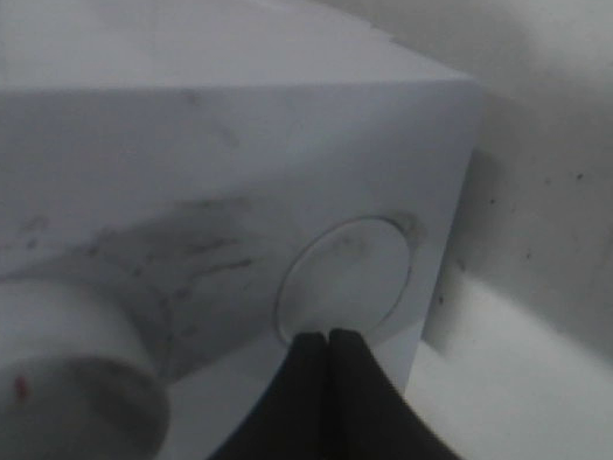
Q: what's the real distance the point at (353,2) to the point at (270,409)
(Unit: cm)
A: About 14.2cm
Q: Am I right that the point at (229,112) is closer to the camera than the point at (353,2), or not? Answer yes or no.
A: Yes
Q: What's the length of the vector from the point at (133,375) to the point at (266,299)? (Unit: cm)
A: About 3.5cm
